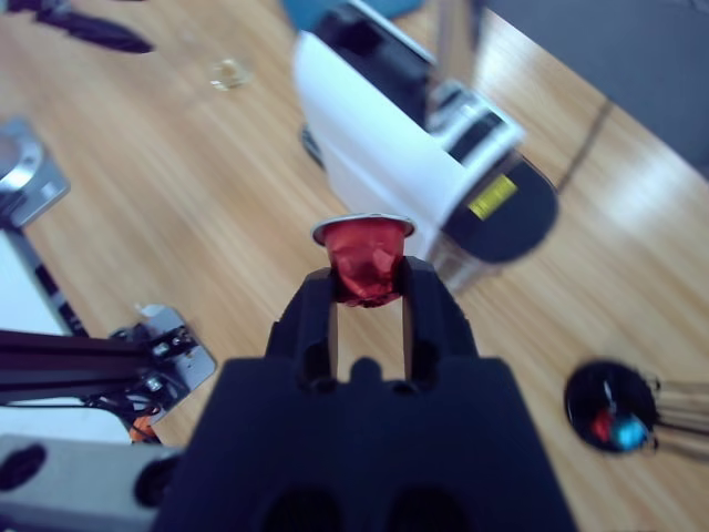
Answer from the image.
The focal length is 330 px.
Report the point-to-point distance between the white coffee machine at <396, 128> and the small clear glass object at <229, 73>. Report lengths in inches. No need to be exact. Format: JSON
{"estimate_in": 16}
